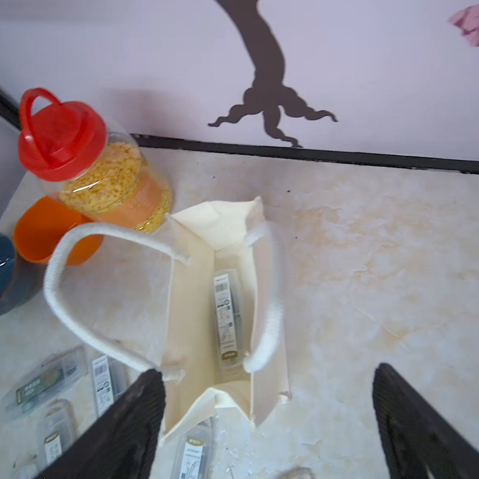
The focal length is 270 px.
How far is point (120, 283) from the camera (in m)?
0.48
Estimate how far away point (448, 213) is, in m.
0.45
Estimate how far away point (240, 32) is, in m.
0.38
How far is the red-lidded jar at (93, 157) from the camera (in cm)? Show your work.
Real size ≈ 13.1 cm
Edge pixels: (63, 203), (115, 124)
Size in pixels = √((115 - 63)² + (203 - 124)²) = 95 px
Distance = focal length × real size / size in pixels = 270 × 13.1 / 95 = 37.2 cm
